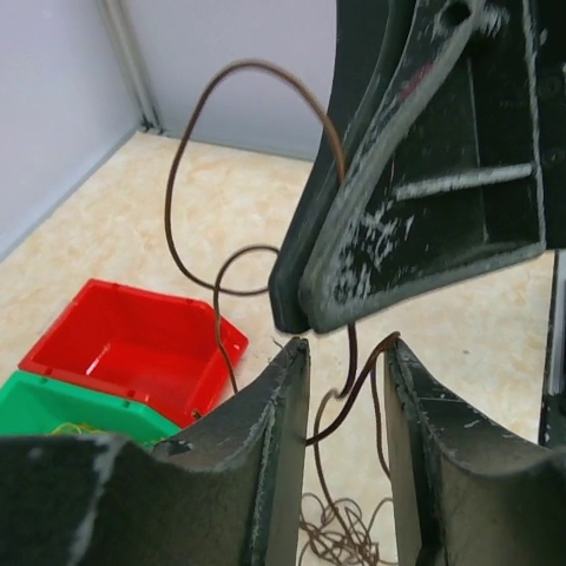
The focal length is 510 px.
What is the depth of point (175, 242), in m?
0.701
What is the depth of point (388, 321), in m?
0.603
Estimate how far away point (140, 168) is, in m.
0.816
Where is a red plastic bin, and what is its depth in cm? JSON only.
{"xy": [126, 344], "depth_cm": 58.7}
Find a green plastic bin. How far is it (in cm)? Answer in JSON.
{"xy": [37, 401], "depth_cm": 48.5}
